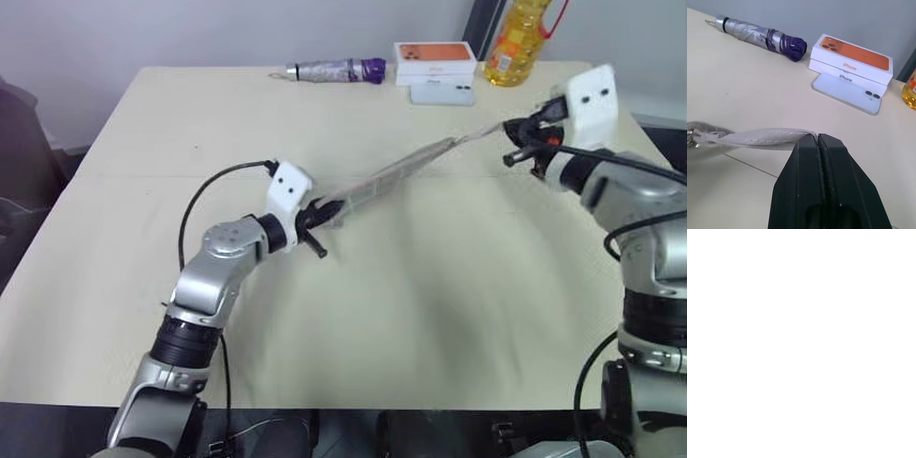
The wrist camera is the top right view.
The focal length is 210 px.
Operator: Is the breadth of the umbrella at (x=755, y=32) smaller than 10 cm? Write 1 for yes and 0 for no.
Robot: 1
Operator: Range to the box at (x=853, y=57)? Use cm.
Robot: 47.2 cm
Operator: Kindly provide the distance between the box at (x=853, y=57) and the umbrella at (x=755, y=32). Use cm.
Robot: 24.7 cm
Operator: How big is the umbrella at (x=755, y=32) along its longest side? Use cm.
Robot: 25.5 cm
